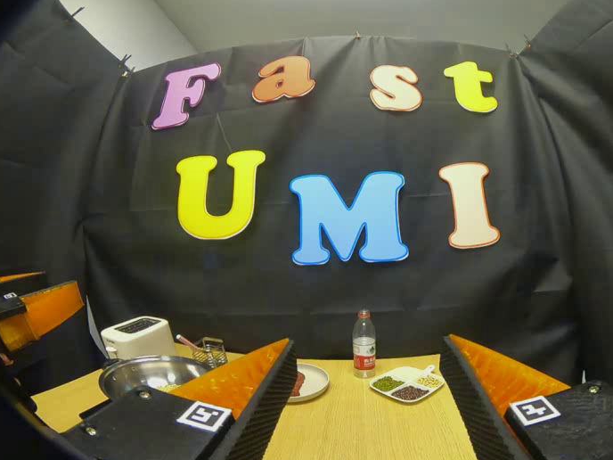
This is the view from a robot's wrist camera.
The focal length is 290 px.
**From the camera's viewpoint, is the white toaster at x=138, y=337 closer in than the spot at x=176, y=399?**
Nope.

**Could you estimate how far the spot at x=331, y=127 is from the camera? Reply in plain English.**
85.1cm or so.

**Depth reading at the spot at x=324, y=139? Reply in plain English.**
About 85.2cm.

**Can you tell me which is farther away, the spot at x=218, y=343 or the spot at x=154, y=295? Reply in plain English.**
The spot at x=154, y=295 is further away.

**The spot at x=436, y=49 and the spot at x=527, y=91: which is further from the camera? Reply in plain English.**
The spot at x=436, y=49.

